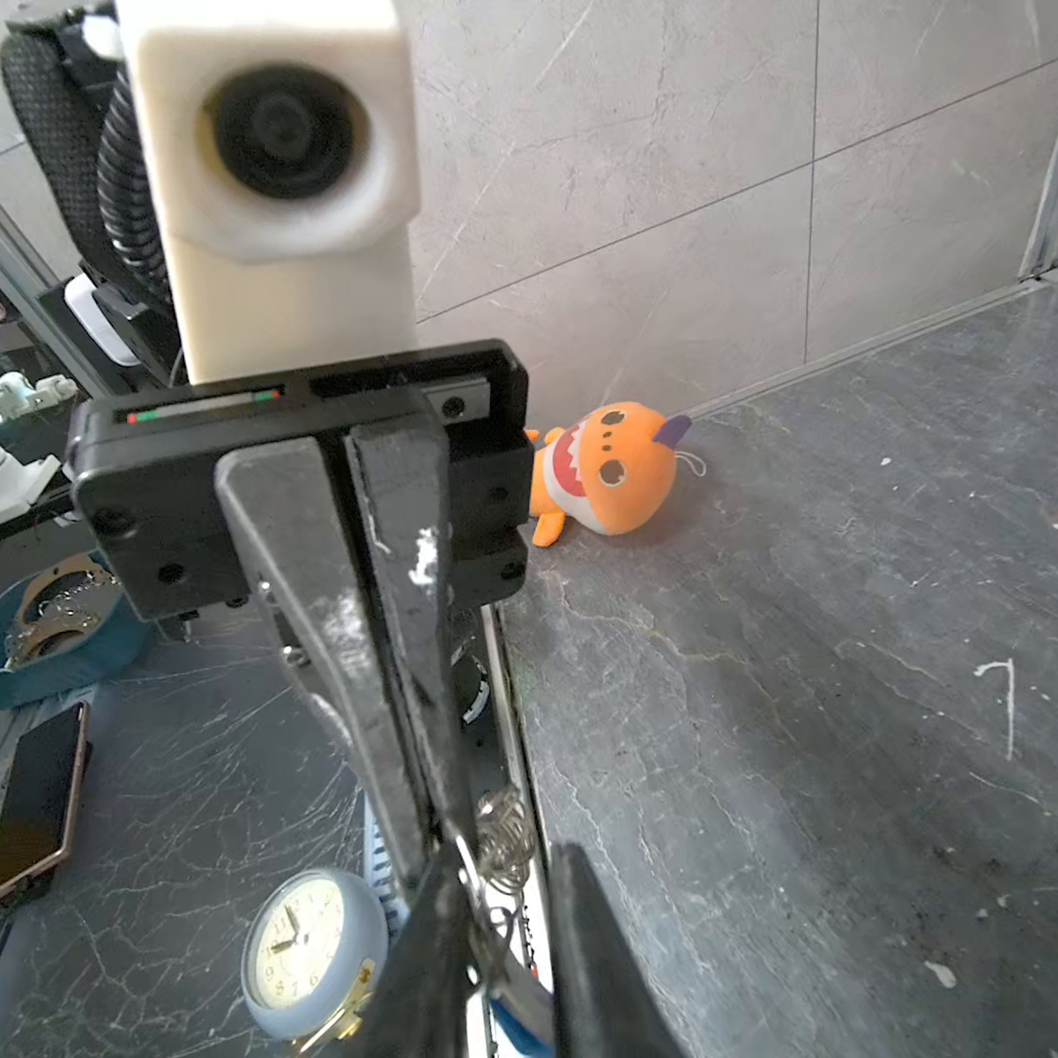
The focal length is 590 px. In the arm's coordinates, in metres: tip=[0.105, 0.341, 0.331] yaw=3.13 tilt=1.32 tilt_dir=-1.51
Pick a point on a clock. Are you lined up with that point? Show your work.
Clock: at (314, 953)
Spot straight below the gripper: below the image
Error right in the image ~ -0.199 m
Error up in the image ~ 0.075 m
Image right, in the arm's axes = (cos(yaw), sin(yaw)) = (cos(3.13), sin(3.13)) = (-1.000, 0.012)
Image up, in the arm's axes = (-sin(yaw), cos(yaw)) = (-0.012, -1.000)
Move = error right * image right + error up * image up = -0.199 * (-1.000, 0.012) + 0.075 * (-0.012, -1.000) = (0.198, -0.077) m
New position = tip + move = (0.105, 0.341) + (0.198, -0.077) = (0.303, 0.264) m
Distance to move = sqrt(0.198**2 + (-0.077)**2) = 0.212 m
Lined up (within 0.02 m)? 0.212 >= 0.02, so no
